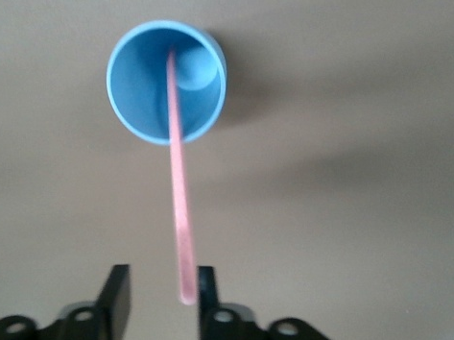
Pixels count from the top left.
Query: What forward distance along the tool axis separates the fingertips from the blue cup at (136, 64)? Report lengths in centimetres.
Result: 12.5
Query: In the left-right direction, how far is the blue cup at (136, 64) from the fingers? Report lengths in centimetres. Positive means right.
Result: -2.7
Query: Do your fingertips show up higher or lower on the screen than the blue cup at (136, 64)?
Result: lower
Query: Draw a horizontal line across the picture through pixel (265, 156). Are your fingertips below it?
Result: yes
